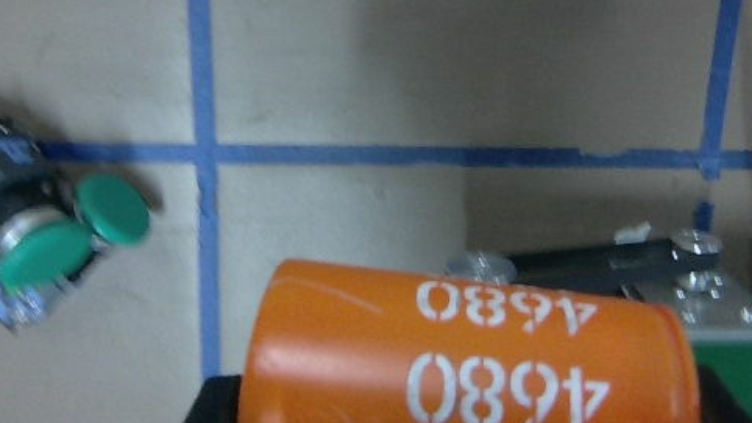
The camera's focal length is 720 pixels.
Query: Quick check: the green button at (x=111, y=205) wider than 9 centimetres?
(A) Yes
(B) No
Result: B
